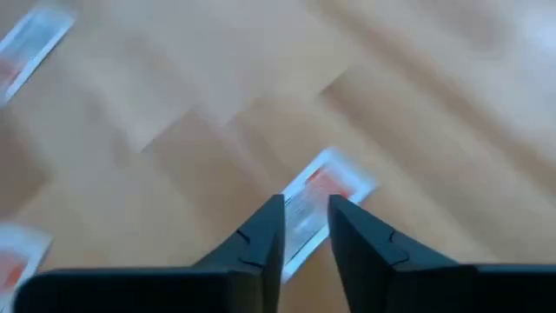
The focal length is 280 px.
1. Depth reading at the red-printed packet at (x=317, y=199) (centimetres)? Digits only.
14.6
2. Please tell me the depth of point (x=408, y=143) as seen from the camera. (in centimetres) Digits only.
15.2
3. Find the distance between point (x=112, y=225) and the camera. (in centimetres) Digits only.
14.5
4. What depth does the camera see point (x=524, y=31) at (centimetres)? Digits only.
16.8
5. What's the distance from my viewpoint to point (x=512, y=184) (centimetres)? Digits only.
14.5
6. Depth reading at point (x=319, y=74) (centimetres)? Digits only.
16.5
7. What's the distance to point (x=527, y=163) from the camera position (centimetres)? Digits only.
14.7
